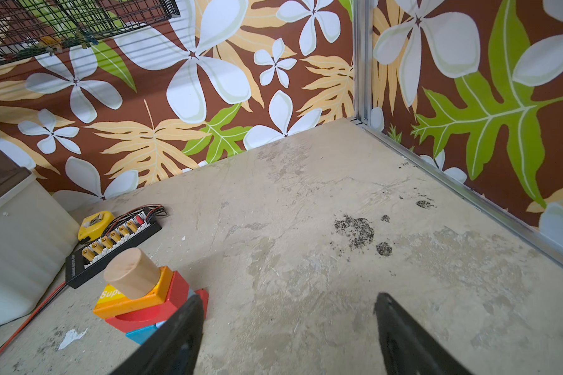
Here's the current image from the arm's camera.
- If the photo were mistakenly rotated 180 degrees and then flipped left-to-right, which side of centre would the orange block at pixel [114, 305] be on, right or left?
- Left.
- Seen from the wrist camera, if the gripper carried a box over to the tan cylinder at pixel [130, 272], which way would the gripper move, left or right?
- Left.
